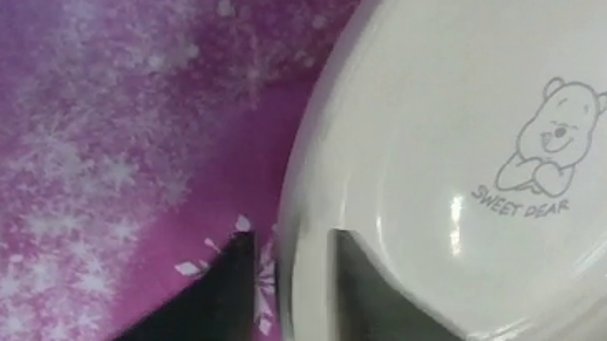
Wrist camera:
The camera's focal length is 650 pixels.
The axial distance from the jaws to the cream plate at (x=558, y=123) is 0.05 metres.
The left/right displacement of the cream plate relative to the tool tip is 0.08 metres right.
